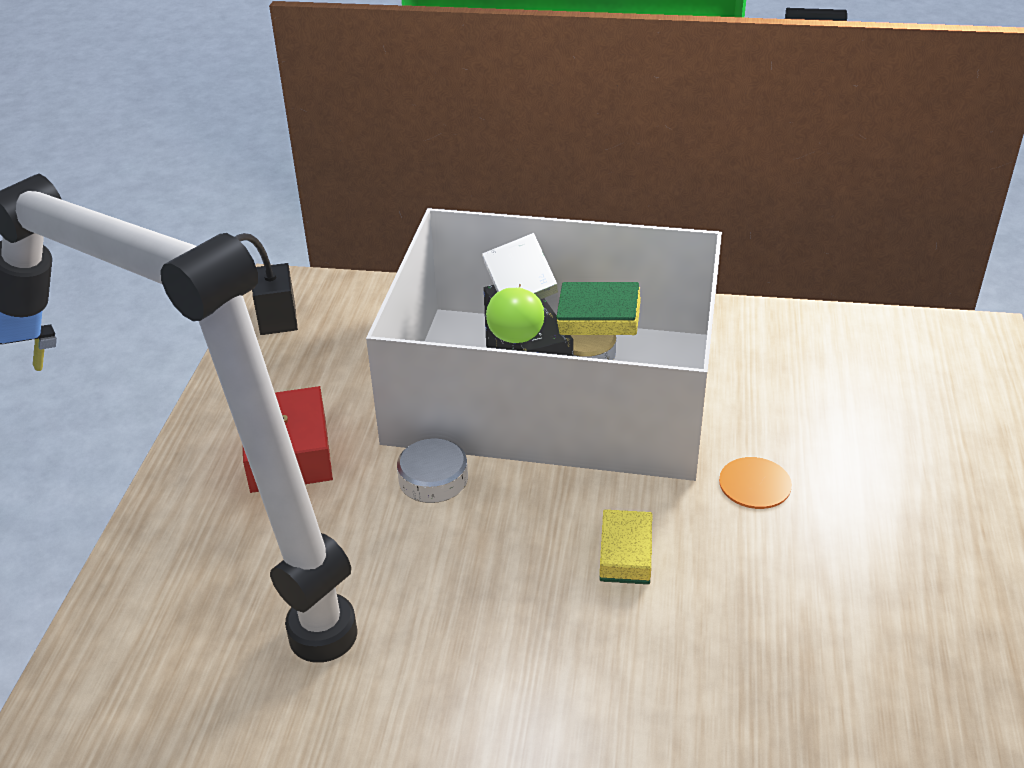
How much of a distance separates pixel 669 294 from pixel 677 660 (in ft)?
1.887

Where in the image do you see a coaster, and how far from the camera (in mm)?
(755, 482), 1422 mm

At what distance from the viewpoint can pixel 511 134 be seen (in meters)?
1.908

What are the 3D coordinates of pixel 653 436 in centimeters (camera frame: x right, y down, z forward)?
(16.9, 6.3, 140.0)

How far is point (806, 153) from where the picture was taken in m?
1.852

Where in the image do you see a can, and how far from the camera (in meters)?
(432, 470), 1.406 meters

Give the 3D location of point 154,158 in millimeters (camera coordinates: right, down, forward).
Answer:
(-1185, -747, 3894)

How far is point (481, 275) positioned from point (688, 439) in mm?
431

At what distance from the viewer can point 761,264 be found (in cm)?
199.2

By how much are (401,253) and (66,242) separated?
95.0 cm

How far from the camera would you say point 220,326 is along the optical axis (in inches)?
39.99

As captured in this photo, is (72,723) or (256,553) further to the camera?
(256,553)

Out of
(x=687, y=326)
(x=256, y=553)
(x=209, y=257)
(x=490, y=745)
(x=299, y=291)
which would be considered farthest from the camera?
(x=299, y=291)

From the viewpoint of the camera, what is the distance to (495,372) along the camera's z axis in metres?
1.384

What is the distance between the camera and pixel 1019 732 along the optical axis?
115.0cm

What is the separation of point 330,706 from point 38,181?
643mm

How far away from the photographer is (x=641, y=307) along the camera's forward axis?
1647mm

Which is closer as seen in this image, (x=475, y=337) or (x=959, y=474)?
(x=959, y=474)

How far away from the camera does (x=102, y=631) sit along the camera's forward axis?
1.273 metres
